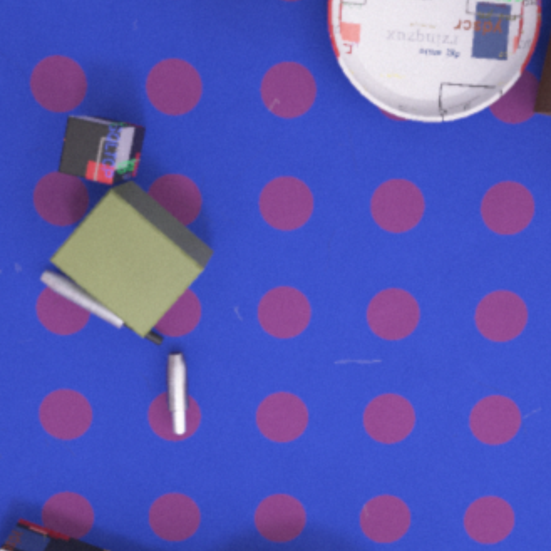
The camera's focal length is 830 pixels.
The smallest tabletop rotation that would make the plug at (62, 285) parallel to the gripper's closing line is 31°.
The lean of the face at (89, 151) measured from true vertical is 90°.
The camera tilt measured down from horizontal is 79°.
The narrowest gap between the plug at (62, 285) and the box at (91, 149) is 5 centimetres.
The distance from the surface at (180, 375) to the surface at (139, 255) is 7 centimetres.
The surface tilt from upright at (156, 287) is 90°.
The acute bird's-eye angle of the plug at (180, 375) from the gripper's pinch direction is 89°.
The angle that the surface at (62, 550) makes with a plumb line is 0°.
